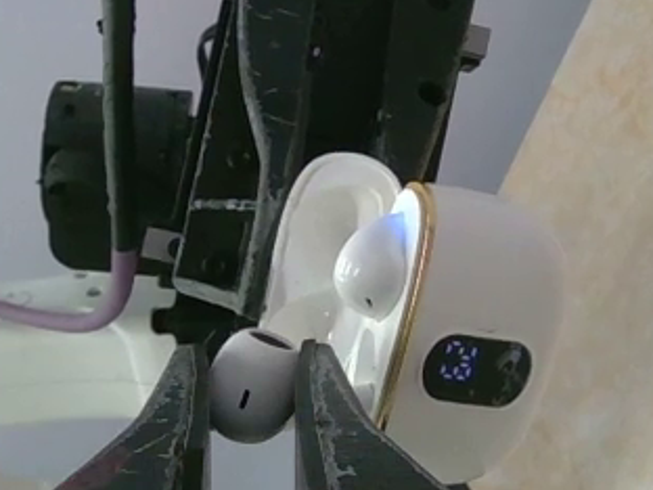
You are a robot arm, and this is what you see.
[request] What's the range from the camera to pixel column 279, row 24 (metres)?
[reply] 0.238 metres
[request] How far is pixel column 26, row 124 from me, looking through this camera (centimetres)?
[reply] 70.1 centimetres
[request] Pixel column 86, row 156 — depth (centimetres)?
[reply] 32.1 centimetres
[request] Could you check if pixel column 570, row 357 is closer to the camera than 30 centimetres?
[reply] nope
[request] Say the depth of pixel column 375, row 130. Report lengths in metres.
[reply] 0.227 metres
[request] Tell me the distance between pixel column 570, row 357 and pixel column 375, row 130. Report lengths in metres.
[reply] 0.360 metres
